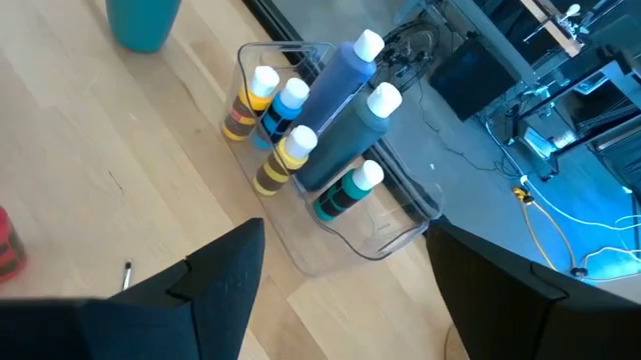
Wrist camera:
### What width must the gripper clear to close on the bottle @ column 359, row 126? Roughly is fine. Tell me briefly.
About 4cm across.

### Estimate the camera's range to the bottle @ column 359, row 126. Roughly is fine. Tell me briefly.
The camera is 32cm from the bottle @ column 359, row 126.

